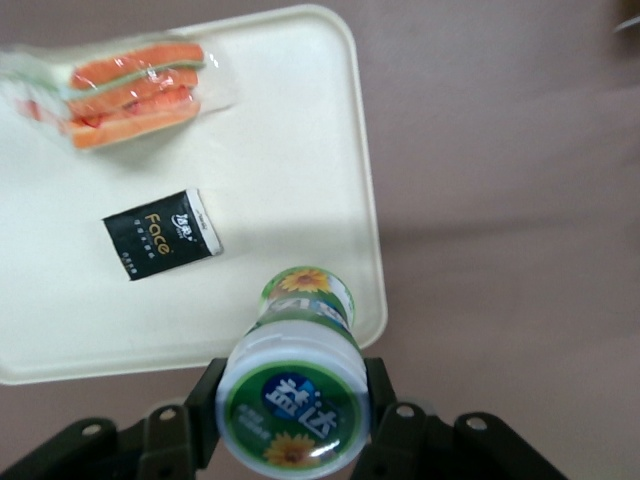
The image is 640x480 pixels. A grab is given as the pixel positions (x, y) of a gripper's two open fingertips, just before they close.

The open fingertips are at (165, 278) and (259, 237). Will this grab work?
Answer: No

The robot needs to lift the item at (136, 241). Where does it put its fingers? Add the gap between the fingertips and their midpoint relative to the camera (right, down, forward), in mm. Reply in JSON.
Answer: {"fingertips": [[134, 187], [151, 288]], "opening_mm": 86, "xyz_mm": [-150, -1, 318]}

